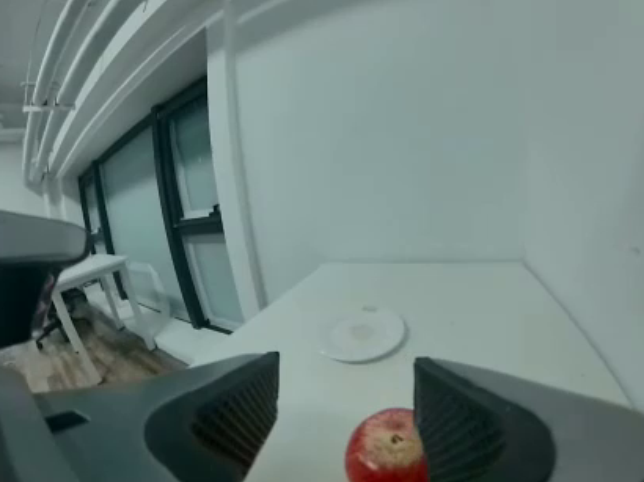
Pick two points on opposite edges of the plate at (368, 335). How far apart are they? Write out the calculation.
Actual size ≈ 13.3 cm
Edges: (324, 334), (404, 334)
Size in pixels = 404 − 324 = 80 px
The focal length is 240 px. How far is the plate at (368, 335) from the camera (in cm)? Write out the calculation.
Distance from the camera = focal length × actual size / size in pixels = 240 × 13.3 / 80 = 39.9 cm
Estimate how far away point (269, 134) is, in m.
0.78
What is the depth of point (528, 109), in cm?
44.3
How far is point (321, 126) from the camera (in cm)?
70.4
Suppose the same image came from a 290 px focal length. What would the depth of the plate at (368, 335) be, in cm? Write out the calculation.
Distance from the camera = focal length × actual size / size in pixels = 290 × 13.3 / 80 = 48.2 cm
